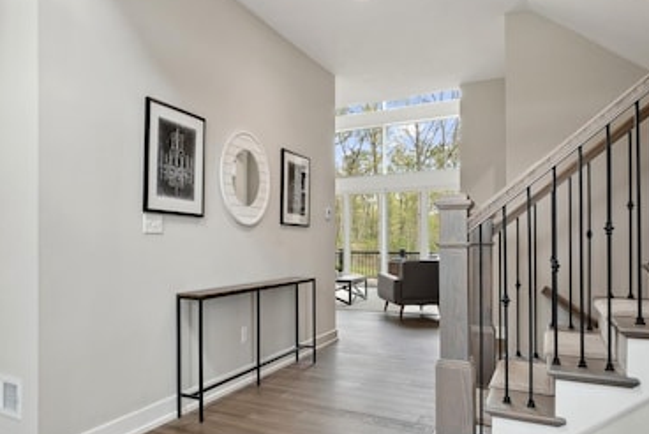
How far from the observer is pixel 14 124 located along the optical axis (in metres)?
2.41

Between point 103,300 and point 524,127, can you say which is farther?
point 524,127

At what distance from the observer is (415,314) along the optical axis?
8246 mm

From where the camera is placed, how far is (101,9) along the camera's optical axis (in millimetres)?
2757

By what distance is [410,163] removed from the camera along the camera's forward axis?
8.81 m

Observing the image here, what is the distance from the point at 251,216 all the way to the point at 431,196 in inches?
199

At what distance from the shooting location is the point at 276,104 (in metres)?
4.72

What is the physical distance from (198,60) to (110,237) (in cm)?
150

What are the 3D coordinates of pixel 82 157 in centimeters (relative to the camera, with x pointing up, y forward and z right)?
(31, 259, -128)

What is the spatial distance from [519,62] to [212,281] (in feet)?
10.5

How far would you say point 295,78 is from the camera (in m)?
5.14

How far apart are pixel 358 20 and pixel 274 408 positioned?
3269 mm

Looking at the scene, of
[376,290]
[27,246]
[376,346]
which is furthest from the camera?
[376,290]

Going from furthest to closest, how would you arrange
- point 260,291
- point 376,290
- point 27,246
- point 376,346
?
point 376,290 → point 376,346 → point 260,291 → point 27,246

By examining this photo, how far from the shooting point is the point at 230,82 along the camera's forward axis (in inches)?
157

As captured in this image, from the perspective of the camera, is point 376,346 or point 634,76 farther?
point 376,346

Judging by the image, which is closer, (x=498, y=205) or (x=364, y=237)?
(x=498, y=205)

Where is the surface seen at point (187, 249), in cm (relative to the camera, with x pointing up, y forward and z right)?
(-22, 342, -93)

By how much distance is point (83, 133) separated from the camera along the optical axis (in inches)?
102

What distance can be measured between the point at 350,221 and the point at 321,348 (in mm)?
4118

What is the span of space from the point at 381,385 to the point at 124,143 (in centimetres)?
268

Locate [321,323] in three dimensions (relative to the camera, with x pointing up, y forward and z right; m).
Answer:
(-1.14, 5.60, -0.06)

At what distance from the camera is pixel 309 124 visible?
17.7 feet
